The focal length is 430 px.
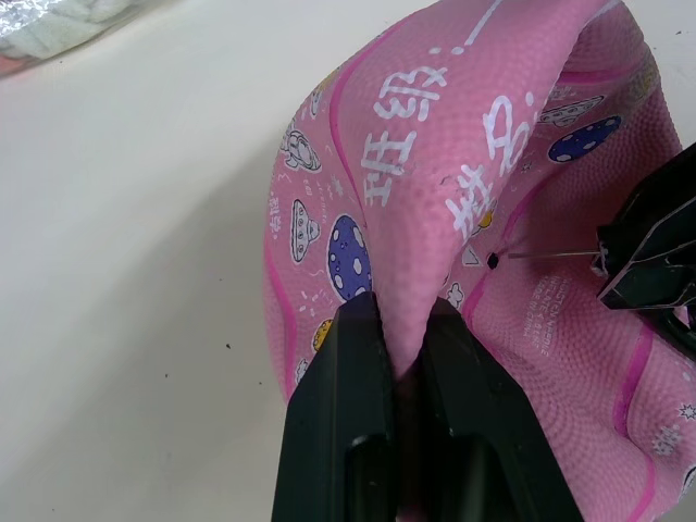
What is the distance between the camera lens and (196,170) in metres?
0.269

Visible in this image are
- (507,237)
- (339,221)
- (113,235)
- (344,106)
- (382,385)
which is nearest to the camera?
(382,385)

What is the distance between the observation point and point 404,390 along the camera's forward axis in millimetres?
69

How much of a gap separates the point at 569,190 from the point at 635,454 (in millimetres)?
94

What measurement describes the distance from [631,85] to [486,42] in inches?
3.47

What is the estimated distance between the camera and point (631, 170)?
151 millimetres

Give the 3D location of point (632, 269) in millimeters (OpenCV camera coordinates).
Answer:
(84, 3, 125)

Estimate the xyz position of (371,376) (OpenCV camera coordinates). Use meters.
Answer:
(0.003, 0.017, 0.062)

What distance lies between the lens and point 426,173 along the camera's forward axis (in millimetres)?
66

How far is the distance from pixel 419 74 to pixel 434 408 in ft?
0.180

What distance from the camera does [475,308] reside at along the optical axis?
0.167m

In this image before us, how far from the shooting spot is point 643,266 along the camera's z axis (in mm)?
123

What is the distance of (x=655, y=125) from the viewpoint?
5.67 inches

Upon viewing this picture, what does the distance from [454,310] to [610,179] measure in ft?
0.381

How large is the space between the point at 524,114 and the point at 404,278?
0.116ft

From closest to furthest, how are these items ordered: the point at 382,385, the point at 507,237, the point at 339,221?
the point at 382,385 → the point at 339,221 → the point at 507,237

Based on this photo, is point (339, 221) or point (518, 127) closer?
point (518, 127)

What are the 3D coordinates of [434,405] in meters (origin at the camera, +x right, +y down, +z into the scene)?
(0.012, 0.021, 0.061)

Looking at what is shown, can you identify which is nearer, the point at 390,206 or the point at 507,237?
the point at 390,206

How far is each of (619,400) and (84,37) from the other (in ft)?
1.295

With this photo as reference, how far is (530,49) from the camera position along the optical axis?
0.240 feet

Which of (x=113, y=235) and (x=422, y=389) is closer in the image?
(x=422, y=389)

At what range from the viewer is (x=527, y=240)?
17.5cm
